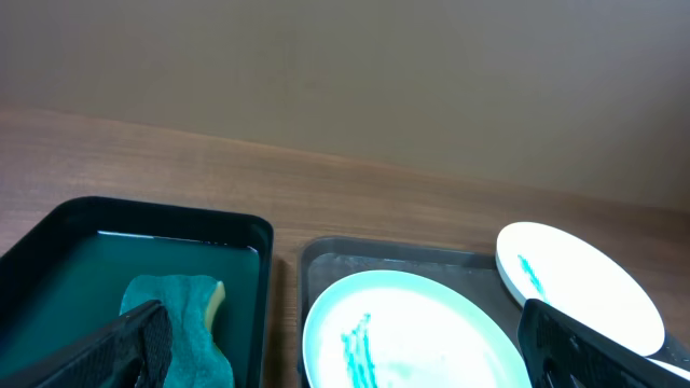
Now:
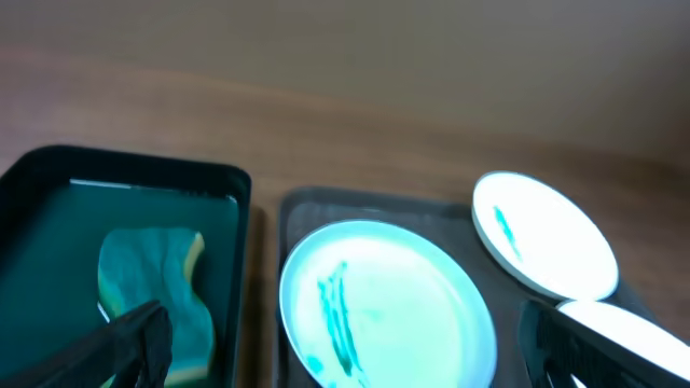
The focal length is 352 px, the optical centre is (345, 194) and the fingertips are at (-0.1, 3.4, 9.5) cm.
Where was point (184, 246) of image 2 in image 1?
[206, 293]
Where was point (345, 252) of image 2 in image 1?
[369, 303]
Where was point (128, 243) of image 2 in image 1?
[151, 288]
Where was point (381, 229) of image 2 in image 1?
[405, 279]
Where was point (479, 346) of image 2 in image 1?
out of view
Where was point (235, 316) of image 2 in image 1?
[257, 366]
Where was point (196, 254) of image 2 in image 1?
[217, 303]
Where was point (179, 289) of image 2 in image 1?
[199, 338]
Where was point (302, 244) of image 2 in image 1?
[325, 293]
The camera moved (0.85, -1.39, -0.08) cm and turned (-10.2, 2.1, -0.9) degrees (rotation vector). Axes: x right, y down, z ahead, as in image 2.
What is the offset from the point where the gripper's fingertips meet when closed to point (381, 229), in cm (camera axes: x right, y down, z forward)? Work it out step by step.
Same point in image 1: (405, 279)
Lens distortion: small, but there's too little parallax to triangulate reliably
Depth by eye ~ 36.2 cm
Right of the camera = (x - centre x) * depth / focal length = (381 - 345) * 36.2 / 352 = 3.7 cm
Down from the camera = (y - centre y) * depth / focal length = (229 - 194) * 36.2 / 352 = 3.6 cm
From the fingertips = (right, down, depth) - fingertips = (3.7, 3.6, 36.2) - (-0.1, 3.4, 9.5) = (3.8, 0.2, 26.7) cm
If I closed now, would that point be between the fingertips? no
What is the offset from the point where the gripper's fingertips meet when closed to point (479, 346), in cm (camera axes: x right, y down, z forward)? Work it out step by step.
Same point in image 1: out of view, so can't triangulate
Depth by eye ~ 29.3 cm
Right of the camera ~ 11.3 cm
Down from the camera ~ 12.8 cm
From the fingertips = (right, down, depth) - fingertips = (11.3, 12.8, 29.3) - (-0.1, 3.4, 9.5) = (11.4, 9.4, 19.8) cm
If I closed now, would that point be between the fingertips? no
